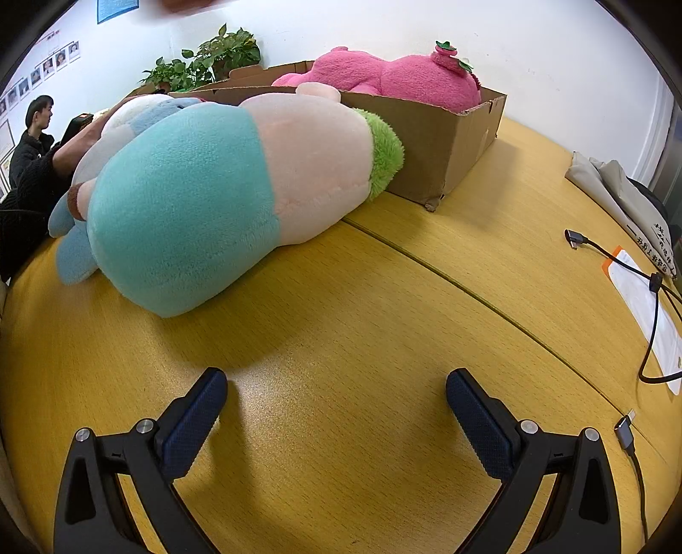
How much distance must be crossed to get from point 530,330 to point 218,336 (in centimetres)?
17.5

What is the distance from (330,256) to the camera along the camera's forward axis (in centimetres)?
15.5

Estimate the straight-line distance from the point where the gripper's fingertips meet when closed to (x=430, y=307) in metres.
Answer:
0.056

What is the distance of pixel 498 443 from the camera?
6.0 cm

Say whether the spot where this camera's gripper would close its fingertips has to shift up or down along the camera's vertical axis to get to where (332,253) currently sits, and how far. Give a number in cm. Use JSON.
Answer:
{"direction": "up", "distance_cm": 6.1}

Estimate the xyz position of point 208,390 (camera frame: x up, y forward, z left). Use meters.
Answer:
(-0.037, 0.087, 0.050)

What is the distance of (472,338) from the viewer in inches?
4.80

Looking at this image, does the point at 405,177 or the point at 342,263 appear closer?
the point at 342,263

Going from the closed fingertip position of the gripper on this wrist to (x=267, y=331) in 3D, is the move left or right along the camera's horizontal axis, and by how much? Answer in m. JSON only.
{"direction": "left", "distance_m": 0.036}

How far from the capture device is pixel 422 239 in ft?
0.539

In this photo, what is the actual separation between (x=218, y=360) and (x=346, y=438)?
0.070 metres

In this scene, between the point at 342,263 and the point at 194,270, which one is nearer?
the point at 194,270

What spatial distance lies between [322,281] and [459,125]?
127 millimetres

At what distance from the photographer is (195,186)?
0.254 feet

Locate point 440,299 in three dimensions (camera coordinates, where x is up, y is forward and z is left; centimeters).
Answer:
(-0.3, 13.6, -5.6)

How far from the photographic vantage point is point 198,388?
85 millimetres

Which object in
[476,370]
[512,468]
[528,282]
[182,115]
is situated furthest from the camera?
[528,282]

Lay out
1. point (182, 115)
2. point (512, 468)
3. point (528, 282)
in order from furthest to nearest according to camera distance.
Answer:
point (528, 282) > point (182, 115) > point (512, 468)

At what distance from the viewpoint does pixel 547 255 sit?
161 mm

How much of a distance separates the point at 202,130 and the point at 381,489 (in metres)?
0.156

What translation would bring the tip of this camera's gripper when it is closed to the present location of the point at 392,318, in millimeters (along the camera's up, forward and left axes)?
(24, 0, -26)

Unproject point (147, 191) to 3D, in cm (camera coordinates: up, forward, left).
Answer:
(3.6, 6.8, 6.6)

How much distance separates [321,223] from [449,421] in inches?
4.63

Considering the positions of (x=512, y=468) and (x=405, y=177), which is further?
(x=405, y=177)

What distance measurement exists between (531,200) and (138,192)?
314mm

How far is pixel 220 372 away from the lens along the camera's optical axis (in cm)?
9.9

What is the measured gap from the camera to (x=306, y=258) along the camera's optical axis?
15.4 cm
